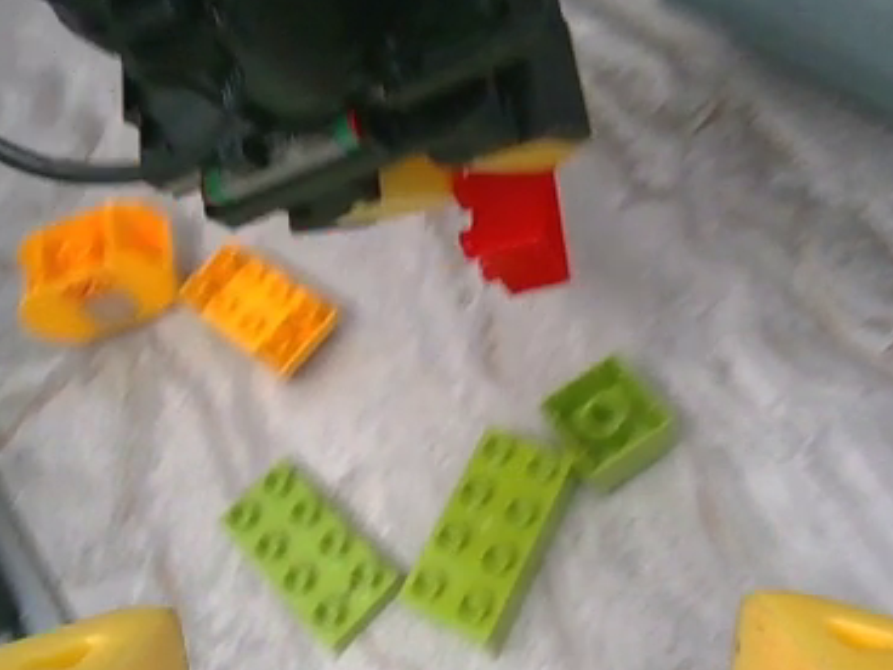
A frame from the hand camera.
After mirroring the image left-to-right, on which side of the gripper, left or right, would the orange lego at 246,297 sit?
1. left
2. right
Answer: 2.
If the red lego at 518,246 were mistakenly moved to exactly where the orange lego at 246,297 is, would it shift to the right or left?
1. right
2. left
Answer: 2.
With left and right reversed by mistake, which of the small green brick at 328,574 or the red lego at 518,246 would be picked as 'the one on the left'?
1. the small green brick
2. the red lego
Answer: 2.
